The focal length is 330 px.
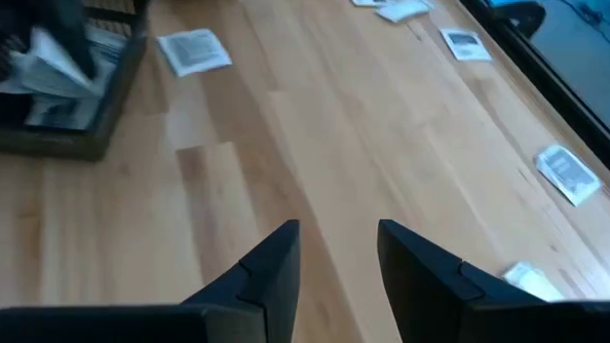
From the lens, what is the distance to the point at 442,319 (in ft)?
0.21

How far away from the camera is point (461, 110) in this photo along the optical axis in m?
0.34

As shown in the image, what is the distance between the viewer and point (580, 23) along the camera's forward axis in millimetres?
2394

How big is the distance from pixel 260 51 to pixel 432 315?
1.042ft

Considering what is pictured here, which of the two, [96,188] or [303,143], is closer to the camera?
[96,188]

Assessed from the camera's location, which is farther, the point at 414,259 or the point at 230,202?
the point at 230,202

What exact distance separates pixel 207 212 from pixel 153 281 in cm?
5.7

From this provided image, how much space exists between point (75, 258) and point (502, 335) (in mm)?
239

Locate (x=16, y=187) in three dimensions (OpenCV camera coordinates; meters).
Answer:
(-0.194, 0.011, 0.226)

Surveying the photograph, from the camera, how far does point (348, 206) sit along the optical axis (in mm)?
262

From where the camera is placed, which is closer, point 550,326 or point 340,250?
point 550,326

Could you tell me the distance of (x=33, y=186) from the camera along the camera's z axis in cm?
22.9

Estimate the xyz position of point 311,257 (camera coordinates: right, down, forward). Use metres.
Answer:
(0.005, 0.061, 0.236)

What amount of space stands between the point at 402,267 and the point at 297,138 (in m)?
0.21

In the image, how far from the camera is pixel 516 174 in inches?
12.23

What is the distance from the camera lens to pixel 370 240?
0.25 metres

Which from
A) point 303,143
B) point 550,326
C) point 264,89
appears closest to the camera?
point 550,326

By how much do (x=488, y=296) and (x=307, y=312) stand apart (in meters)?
0.17

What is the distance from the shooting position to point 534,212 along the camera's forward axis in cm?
29.0

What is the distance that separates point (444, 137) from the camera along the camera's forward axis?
12.60 inches

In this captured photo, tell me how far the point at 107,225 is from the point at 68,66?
11.1cm

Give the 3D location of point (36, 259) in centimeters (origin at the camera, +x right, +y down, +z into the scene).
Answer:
(-16.5, 5.4, 20.6)

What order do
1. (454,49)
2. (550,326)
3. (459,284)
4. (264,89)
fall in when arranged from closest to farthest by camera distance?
(550,326) < (459,284) < (264,89) < (454,49)
